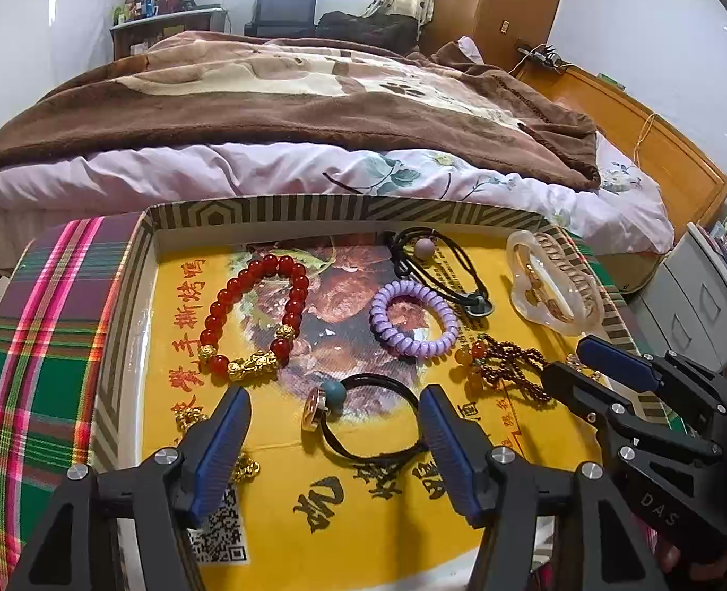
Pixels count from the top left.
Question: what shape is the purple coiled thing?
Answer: It's a round ring, like a small donut.

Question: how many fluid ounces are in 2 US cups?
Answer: There are 16 US fluid ounces in 2 US cups.

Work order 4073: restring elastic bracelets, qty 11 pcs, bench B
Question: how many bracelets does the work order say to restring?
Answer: 11 pcs

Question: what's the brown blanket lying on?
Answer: The brown blanket is lying on the bed.

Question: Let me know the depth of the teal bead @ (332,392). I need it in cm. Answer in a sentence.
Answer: The depth of the teal bead @ (332,392) is 14.1 cm.

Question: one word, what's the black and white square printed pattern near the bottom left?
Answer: Barcode

